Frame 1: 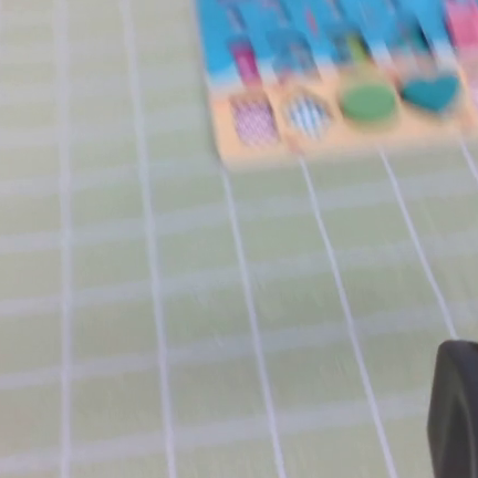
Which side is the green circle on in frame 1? right
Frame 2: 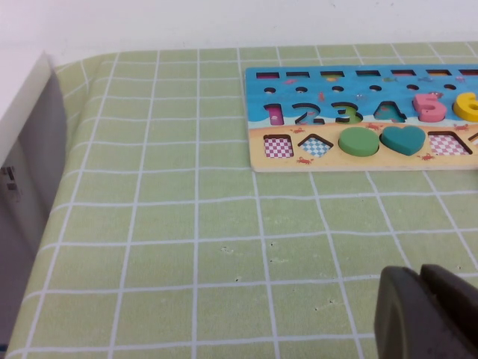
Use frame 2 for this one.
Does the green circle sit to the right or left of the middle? right
